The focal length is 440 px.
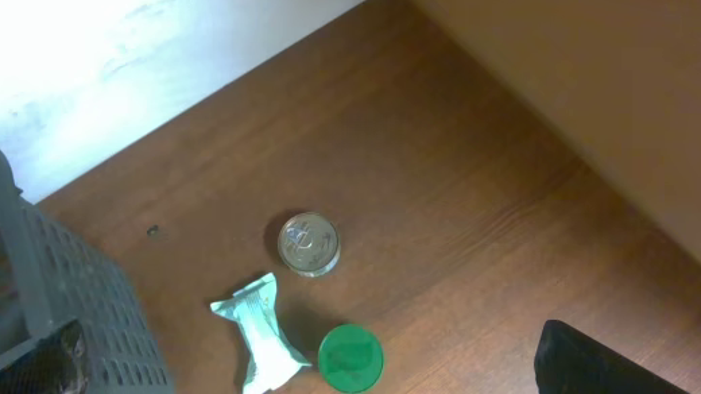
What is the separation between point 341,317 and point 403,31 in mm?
444

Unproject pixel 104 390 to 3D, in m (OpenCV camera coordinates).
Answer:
(-0.177, 0.139, 0.304)

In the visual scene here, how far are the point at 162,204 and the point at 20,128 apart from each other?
0.637 ft

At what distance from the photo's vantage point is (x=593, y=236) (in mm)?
559

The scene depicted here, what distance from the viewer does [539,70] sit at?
568 mm

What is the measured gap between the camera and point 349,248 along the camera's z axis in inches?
22.26

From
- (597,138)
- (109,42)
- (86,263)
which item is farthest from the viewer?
(597,138)

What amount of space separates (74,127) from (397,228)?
17.58 inches

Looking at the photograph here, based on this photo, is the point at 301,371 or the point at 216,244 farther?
the point at 216,244

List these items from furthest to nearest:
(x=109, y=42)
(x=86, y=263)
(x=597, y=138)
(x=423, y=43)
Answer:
(x=423, y=43), (x=597, y=138), (x=109, y=42), (x=86, y=263)

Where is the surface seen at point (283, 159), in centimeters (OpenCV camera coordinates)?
(-9.6, -5.3, 61.6)

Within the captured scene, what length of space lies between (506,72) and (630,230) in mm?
255

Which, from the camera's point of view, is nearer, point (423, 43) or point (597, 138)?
point (597, 138)

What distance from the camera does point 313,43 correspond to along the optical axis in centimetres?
68.8

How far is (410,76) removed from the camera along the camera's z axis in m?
0.66

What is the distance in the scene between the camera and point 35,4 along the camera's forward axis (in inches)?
15.86

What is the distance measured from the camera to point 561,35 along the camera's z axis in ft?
1.67

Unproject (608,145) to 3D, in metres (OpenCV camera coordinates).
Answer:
(0.310, -0.063, 0.549)

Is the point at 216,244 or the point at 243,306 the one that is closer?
the point at 243,306

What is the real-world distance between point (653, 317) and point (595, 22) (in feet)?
1.09

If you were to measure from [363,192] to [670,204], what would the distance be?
354 mm

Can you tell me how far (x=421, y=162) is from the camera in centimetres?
60.5

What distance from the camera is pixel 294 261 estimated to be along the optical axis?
0.53 metres
